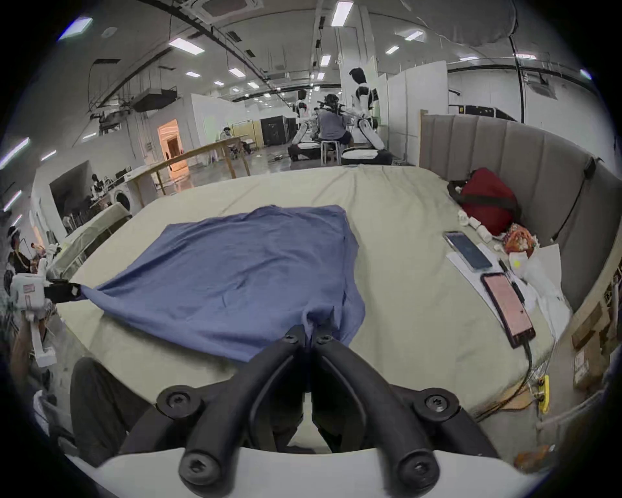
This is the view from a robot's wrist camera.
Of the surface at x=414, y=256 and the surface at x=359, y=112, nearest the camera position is the surface at x=414, y=256.
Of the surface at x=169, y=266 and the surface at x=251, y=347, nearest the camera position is the surface at x=251, y=347.
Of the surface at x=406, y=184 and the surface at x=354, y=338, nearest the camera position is the surface at x=354, y=338.
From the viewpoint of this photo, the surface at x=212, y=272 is 33.1 centimeters away.
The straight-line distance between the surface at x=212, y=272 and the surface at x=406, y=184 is 75.9 centimeters.
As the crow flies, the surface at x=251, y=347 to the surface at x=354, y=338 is 12.9 centimeters.
